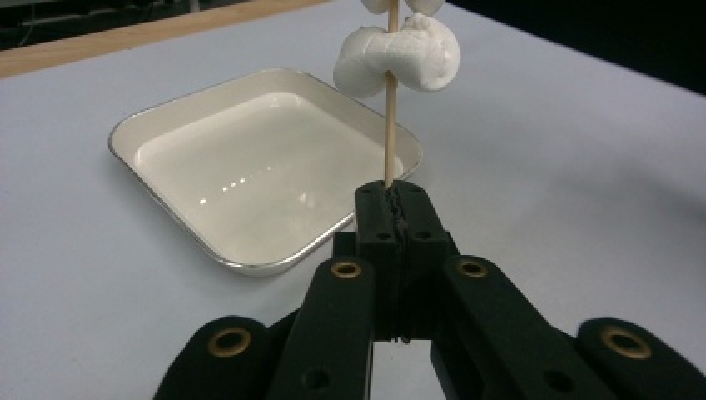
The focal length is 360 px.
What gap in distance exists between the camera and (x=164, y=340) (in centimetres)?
15.2

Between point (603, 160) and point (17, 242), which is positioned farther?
point (603, 160)

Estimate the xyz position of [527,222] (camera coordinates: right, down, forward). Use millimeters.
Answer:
(109, 14, 225)

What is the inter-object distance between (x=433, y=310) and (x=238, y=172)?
0.177 meters

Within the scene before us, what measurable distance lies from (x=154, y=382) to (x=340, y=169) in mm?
151

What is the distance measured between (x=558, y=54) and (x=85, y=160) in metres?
0.481

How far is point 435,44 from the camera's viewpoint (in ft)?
0.343

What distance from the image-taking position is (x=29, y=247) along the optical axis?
17.6 cm

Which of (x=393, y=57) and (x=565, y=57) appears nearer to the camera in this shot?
(x=393, y=57)

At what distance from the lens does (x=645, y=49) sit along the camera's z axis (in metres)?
0.629

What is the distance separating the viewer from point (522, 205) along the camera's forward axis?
235mm

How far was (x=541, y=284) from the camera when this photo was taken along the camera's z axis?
194mm

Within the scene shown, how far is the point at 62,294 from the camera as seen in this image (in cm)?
16.2

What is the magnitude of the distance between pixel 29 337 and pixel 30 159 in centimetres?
12.3

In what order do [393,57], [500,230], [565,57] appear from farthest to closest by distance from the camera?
[565,57] > [500,230] > [393,57]

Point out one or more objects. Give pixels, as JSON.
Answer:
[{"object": "skewer", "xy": [387, 135]}]

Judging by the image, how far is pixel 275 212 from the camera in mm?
207

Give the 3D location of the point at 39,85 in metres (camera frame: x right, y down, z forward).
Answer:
(-0.235, -0.086, 0.269)
